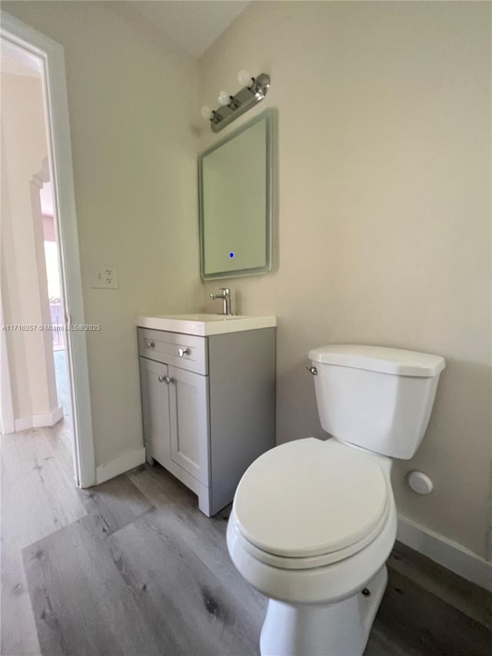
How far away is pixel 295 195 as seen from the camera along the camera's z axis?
122 cm

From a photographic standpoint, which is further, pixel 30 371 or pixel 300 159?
pixel 30 371

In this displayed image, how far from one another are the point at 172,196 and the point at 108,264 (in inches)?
21.7

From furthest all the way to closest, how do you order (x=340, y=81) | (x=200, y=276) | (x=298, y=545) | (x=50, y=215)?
(x=50, y=215)
(x=200, y=276)
(x=340, y=81)
(x=298, y=545)

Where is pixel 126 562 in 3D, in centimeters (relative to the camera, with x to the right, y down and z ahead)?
(-42, 83, 95)

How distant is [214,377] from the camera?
1071 millimetres

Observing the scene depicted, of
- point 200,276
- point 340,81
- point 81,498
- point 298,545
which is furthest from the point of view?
point 200,276

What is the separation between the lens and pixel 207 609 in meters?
0.80

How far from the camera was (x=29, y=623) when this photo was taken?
2.52 ft

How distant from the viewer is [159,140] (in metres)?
1.45

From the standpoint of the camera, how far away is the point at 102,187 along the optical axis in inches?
50.3

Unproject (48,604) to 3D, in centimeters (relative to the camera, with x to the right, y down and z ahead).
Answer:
(-60, 84, 82)

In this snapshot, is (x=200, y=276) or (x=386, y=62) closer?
(x=386, y=62)

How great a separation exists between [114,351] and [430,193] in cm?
147

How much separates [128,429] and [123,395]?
19 cm

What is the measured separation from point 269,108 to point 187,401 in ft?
4.64

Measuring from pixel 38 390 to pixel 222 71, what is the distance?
240 centimetres

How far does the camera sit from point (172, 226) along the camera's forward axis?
1.54 m

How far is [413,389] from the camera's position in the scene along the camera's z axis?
784mm

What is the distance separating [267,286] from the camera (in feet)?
4.50

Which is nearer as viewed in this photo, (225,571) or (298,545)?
(298,545)

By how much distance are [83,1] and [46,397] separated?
7.39ft

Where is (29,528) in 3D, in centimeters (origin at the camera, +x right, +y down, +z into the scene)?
(-88, 82, 109)
